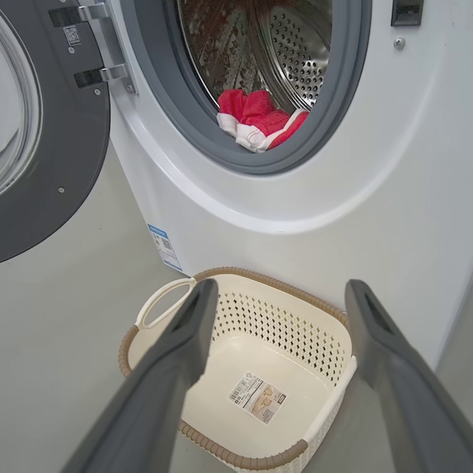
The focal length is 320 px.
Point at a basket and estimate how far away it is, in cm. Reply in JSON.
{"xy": [267, 395], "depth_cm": 47.4}
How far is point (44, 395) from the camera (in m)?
0.534
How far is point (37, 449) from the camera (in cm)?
46.1
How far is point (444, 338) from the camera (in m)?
0.358
